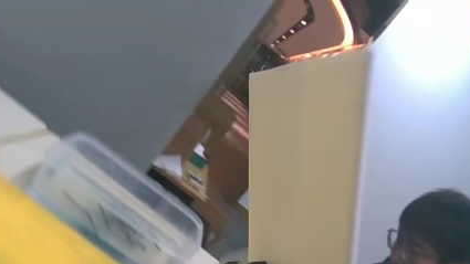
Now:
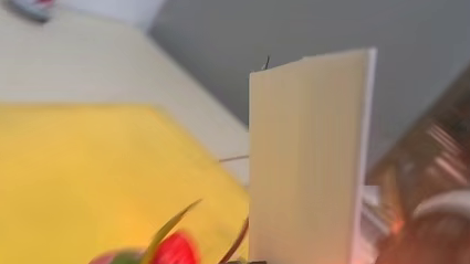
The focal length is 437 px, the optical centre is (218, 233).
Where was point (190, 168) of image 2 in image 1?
out of view
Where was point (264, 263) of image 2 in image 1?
on the gripper
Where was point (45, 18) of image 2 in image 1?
out of view
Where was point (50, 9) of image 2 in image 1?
out of view
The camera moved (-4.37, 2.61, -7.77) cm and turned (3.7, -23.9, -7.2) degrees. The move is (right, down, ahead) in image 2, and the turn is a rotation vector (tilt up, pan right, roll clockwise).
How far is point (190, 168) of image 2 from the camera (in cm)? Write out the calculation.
Match in image 1: out of view, so can't triangulate
Estimated depth ≈ 53.1 cm
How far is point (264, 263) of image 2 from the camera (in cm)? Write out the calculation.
Match in image 1: it moves with the camera, so can't triangulate
Estimated depth ≈ 8.0 cm
